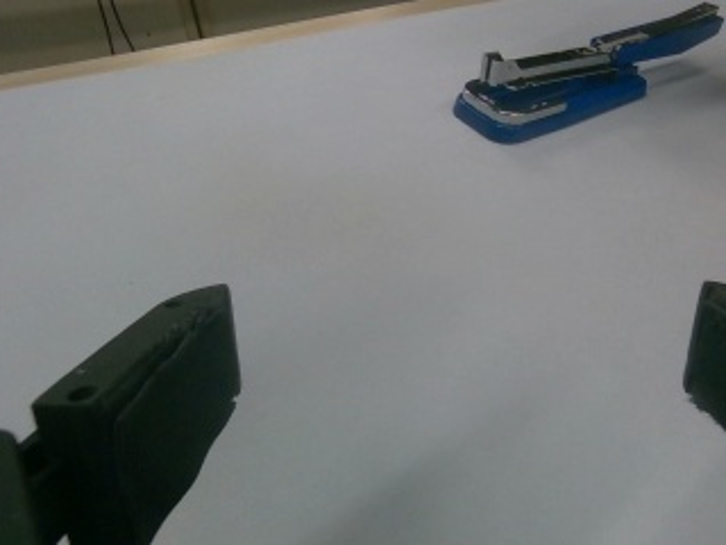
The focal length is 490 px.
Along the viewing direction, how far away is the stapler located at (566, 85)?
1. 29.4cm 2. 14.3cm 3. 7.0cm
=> 1
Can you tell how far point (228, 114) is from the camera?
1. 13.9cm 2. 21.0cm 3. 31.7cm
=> 3
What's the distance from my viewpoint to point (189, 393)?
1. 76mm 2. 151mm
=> 1
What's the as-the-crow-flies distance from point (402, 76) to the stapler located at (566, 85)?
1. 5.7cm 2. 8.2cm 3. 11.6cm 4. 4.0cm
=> 3
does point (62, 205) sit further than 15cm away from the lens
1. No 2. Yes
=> 2
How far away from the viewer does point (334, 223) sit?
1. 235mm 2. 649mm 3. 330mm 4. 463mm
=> 1
